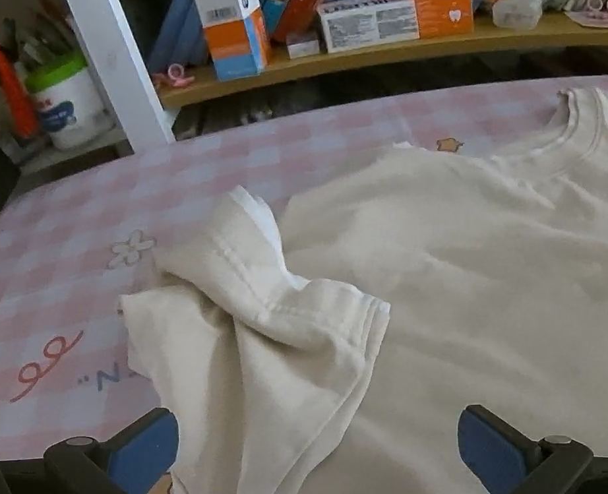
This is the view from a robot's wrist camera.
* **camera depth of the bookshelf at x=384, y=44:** 17.2 inches
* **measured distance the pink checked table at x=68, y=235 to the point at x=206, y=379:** 9.8 inches
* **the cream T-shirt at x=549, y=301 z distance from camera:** 8.7 inches
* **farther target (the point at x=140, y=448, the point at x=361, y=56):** The point at x=361, y=56
